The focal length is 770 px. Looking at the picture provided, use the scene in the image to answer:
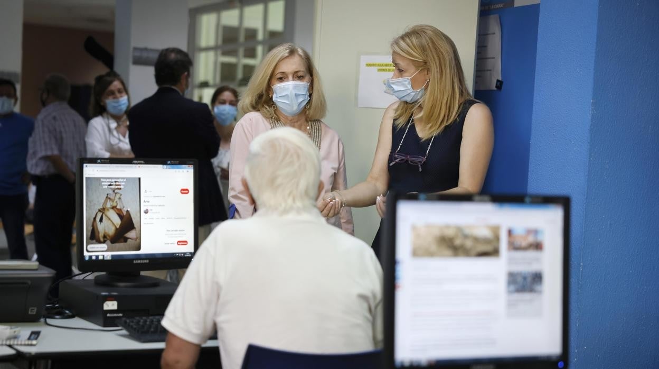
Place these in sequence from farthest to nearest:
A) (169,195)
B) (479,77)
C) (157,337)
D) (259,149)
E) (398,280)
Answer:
1. (479,77)
2. (169,195)
3. (157,337)
4. (259,149)
5. (398,280)

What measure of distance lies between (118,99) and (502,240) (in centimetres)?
414

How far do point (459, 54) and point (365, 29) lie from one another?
0.46m

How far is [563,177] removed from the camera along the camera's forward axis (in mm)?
2371

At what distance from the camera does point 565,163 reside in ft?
7.75

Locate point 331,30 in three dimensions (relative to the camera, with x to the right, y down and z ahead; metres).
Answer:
(0.01, -0.74, 3.71)

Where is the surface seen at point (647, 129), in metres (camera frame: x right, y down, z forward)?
(0.98, -0.17, 2.38)

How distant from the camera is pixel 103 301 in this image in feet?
8.19

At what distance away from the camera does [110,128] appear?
5191 mm

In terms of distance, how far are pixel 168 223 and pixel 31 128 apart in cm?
373

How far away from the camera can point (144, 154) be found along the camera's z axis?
13.5ft

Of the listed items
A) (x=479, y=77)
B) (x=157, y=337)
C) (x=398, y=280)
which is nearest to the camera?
(x=398, y=280)

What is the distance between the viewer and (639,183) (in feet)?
7.78

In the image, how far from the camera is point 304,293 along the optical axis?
1669mm

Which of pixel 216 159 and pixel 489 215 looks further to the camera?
pixel 216 159

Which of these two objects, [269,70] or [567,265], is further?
[269,70]

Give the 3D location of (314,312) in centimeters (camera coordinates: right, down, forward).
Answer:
(-3, 28, 167)

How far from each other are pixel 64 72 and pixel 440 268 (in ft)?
46.7

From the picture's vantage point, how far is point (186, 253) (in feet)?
9.06

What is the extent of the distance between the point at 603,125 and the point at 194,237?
56.3 inches

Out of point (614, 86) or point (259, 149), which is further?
point (614, 86)

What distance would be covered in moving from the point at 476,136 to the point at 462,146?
0.21 ft

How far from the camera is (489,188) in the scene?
371 centimetres
